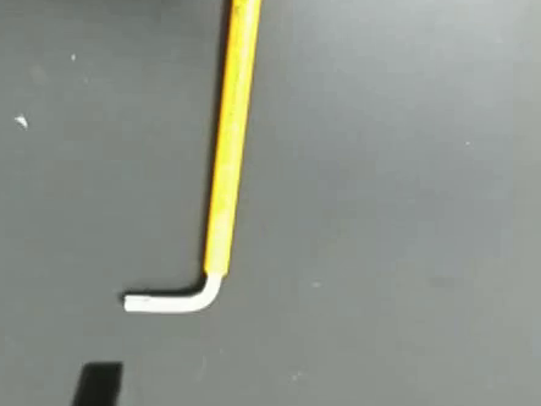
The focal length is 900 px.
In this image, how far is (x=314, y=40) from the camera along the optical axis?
0.278 meters

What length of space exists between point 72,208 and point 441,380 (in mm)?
168

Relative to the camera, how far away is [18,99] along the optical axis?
26.4 cm

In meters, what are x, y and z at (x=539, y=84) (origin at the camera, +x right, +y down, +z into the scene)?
(0.087, -0.038, 0.305)

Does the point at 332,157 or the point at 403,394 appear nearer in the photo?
the point at 332,157

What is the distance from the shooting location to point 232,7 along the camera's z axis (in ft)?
0.873

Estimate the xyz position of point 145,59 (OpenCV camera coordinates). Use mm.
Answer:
(-37, -42, 268)

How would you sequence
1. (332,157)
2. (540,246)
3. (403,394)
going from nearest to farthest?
1. (332,157)
2. (540,246)
3. (403,394)

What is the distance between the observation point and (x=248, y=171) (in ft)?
0.968

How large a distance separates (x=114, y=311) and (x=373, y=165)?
102mm

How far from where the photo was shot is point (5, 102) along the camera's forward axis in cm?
26.4

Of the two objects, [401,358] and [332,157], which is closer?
[332,157]

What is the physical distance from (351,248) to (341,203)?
0.020 metres

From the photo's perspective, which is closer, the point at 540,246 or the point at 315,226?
the point at 315,226

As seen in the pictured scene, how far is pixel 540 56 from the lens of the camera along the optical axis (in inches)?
11.79

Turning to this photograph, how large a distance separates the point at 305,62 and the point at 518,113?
0.077 meters

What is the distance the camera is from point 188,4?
0.263m

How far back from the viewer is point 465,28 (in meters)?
0.288

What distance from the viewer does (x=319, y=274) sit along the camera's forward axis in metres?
0.322

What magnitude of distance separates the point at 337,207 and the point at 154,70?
0.081 meters

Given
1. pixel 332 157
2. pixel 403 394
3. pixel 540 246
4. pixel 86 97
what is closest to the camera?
pixel 86 97

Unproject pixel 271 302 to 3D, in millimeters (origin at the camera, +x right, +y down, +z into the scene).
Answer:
(0, 36, 323)

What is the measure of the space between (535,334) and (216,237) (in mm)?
144
